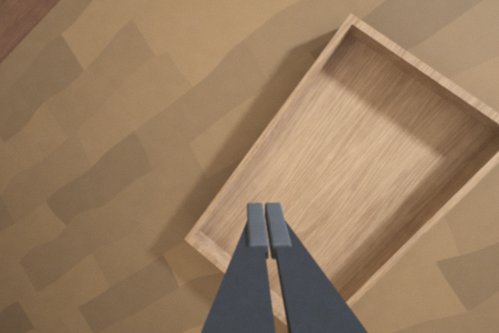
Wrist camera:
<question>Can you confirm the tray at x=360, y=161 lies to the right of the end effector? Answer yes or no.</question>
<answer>Yes</answer>
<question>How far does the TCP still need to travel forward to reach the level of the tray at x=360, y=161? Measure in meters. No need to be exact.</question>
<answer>0.16m</answer>
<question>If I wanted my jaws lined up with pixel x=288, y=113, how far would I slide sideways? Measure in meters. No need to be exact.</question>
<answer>Right: 0.04m</answer>
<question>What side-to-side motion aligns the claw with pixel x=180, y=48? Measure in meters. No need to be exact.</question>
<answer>Left: 0.08m</answer>
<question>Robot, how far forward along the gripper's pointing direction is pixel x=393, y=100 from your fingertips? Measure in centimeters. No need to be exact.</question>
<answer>17cm</answer>
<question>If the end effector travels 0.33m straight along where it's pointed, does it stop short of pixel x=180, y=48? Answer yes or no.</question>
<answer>No</answer>
